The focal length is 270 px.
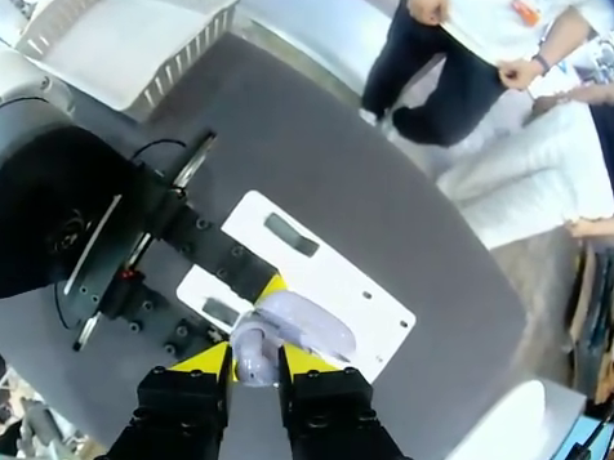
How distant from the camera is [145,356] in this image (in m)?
0.278

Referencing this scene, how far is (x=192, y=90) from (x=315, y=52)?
1.057 m

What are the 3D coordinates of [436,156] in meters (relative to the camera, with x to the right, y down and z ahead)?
(0.649, -0.367, 1.215)

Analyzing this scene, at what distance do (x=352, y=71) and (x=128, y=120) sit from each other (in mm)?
1125

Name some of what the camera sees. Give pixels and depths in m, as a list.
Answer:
- case (303, 329): 0.097 m
- shallow grey box (182, 63): 0.274 m

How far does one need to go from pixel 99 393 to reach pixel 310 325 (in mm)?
388

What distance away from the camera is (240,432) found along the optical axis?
0.996 ft

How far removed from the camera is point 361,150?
0.353 meters

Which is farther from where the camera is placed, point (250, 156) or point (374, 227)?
point (374, 227)

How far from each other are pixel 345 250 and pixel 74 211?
304 mm

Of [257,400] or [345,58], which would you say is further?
[345,58]

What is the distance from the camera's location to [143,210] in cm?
9.9

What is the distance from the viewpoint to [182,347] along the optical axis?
110 millimetres

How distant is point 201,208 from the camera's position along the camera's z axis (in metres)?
0.304

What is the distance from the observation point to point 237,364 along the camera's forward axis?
0.316 feet

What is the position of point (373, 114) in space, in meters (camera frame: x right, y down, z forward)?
(0.293, -0.492, 1.067)

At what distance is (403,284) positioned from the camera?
0.361m

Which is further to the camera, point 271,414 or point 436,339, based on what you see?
point 436,339
